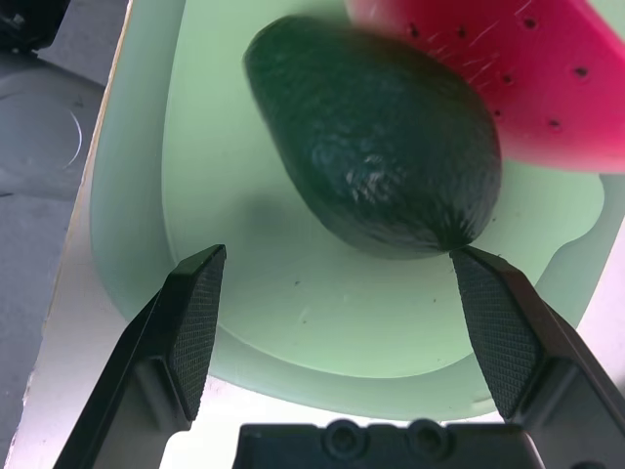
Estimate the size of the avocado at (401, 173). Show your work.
True size ≈ 7.5 cm
Edge pixels: (337, 26), (436, 253)
Apparent size = √((436 − 337)² + (253 − 26)²) = 248 px
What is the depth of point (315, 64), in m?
0.11
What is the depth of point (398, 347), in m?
0.17
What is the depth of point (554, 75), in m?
0.10
